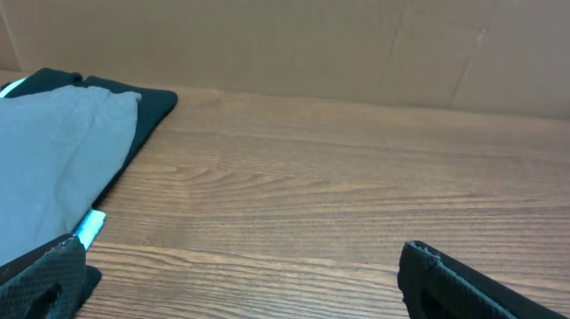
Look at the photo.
Input: Would the hand remain short of the black garment at [157, 103] following a 80 centimetres forward move along its axis?
Output: No
Input: With 10 centimetres more along my pointing direction, would I still be short of the grey cloth at [21, 155]?
Output: Yes
Input: The gripper needs to line up with the grey cloth at [21, 155]; what side-to-side move does that take?
Output: My estimate is 21.0 centimetres to the left.
